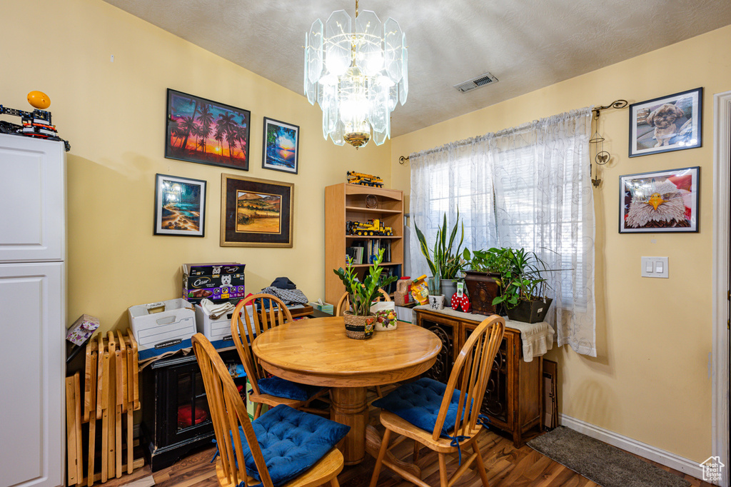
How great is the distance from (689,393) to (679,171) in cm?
139

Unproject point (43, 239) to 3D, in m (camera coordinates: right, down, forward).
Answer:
(-1.65, -0.02, 1.73)

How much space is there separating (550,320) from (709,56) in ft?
6.48

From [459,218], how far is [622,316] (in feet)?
4.96

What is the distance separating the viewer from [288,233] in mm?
3232

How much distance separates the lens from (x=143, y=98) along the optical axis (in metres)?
2.41

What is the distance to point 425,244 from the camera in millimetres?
3354

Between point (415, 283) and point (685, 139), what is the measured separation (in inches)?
85.9

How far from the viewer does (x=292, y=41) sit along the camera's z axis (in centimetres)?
244

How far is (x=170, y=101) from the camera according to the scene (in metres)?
2.52

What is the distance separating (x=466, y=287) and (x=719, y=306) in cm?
150

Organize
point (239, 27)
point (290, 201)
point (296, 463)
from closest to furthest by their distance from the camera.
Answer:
point (296, 463)
point (239, 27)
point (290, 201)

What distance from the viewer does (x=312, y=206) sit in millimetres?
3455

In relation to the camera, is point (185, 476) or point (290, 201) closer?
point (185, 476)

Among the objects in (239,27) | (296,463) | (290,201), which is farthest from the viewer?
(290,201)

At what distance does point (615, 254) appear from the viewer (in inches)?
94.7

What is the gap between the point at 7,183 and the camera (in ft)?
5.38

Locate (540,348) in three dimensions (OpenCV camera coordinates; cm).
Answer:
(126, 76, 243)

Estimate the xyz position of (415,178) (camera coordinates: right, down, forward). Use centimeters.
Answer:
(57, -74, 383)

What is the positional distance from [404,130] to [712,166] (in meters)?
2.66

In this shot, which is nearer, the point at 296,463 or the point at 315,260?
the point at 296,463

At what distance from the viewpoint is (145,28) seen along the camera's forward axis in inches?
94.7

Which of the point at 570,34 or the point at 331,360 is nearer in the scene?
the point at 331,360
